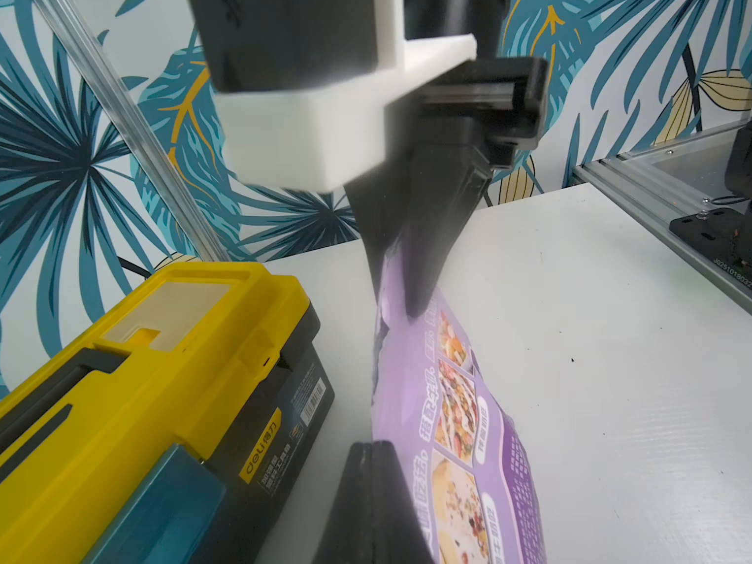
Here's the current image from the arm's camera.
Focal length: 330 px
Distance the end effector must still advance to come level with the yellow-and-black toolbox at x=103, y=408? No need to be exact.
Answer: Approx. 8 centimetres
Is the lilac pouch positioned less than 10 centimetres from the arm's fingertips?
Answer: Yes
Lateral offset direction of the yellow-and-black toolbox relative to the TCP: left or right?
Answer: Left
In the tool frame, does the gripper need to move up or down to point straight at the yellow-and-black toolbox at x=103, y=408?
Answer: Down
